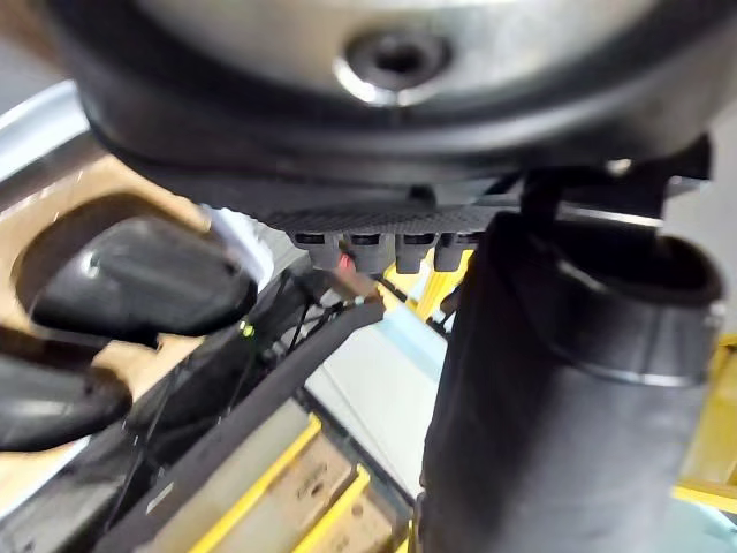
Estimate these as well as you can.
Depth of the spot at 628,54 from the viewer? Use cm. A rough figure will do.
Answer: Around 4 centimetres.
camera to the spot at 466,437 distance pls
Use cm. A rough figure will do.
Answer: Around 6 centimetres.
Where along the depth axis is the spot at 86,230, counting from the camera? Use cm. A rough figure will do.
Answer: Around 29 centimetres.
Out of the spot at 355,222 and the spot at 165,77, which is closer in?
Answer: The spot at 165,77.
